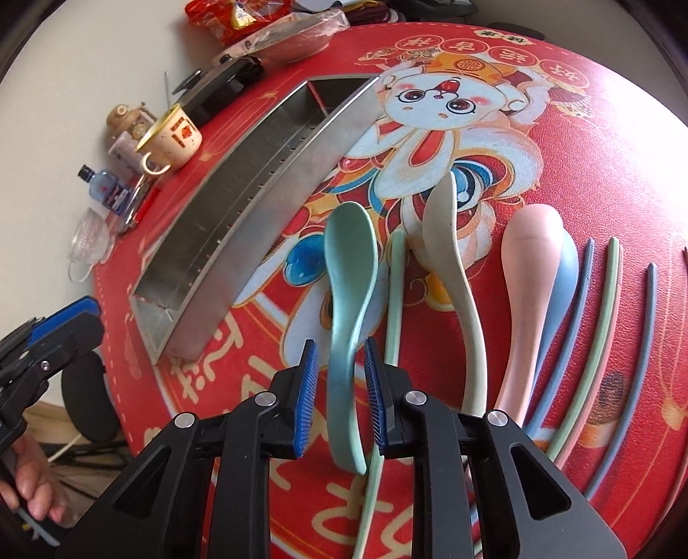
### Estimate the distance from the camera to the blue spoon at 567,267.
a: 0.090 m
b: 0.063 m
a: 0.090 m

### Is the beige spoon at 443,224 further away from the camera than the green chopstick at 396,293?
a: No
b: Yes
a: No

### Give me the range from the camera to the point at 348,112.
a: 0.172 m
b: 0.335 m
c: 0.045 m
d: 0.088 m
a: 0.172 m

### As seen in the photo, which lies farther from the camera: the pink spoon at 529,257 or the mint green spoon at 351,249?
a: the pink spoon
b: the mint green spoon
b: the mint green spoon

### Which has the lower depth value, the point at 373,191 or the point at 172,431?
a: the point at 172,431
b: the point at 373,191
a: the point at 172,431

### Tell me how far into the scene the point at 276,252 sits, measured from the camera.
a: 0.321 m
b: 0.550 m
c: 0.187 m
c: 0.187 m

### Using depth, how far is the beige spoon at 443,224 from the green chopstick at 396,293?
a: 0.021 m
b: 0.044 m
b: 0.044 m

### how far apart the mint green spoon at 351,249 and the point at 276,252
a: 0.036 m
b: 0.067 m
c: 0.126 m
b: 0.067 m

